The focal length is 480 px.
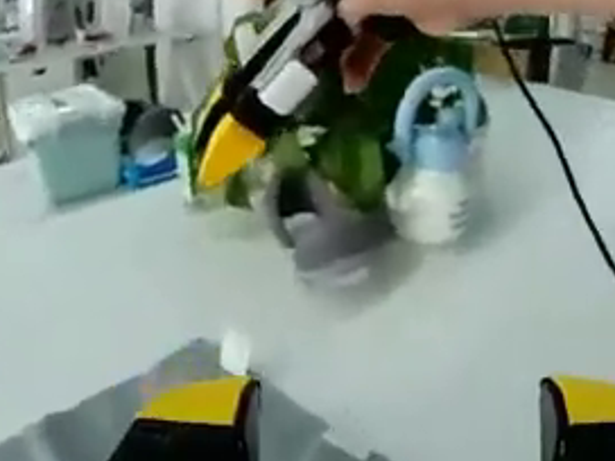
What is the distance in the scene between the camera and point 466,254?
0.545 meters

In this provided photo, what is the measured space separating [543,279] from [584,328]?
9.4 centimetres

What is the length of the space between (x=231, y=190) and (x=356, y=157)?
178 mm

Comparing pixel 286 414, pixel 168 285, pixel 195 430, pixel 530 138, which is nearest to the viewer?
pixel 195 430

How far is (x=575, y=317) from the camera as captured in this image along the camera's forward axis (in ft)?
1.380

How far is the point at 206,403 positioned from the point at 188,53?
133.32 inches

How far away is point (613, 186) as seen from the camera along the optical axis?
68.4 cm

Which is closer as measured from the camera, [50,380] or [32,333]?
[50,380]

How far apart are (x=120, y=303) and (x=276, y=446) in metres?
0.244

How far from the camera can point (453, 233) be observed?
1.812ft

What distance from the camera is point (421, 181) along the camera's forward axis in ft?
1.736

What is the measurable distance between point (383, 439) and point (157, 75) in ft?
11.987

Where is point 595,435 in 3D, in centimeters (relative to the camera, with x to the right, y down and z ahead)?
(5.4, 4.3, 7.7)

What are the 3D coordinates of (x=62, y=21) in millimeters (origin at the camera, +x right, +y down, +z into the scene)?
(-1774, -1316, 2771)

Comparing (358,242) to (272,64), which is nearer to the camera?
(272,64)

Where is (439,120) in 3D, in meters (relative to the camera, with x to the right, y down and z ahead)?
(0.149, -0.124, 0.520)

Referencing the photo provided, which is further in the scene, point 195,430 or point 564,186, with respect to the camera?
point 564,186

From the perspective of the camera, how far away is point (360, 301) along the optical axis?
1.577ft

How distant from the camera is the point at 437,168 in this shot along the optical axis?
52.4 centimetres

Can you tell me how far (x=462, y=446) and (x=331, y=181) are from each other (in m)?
0.333

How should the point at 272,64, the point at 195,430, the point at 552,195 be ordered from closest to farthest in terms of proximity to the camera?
the point at 195,430, the point at 272,64, the point at 552,195

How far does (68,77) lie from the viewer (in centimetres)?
228.2

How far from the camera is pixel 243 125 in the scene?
0.915ft
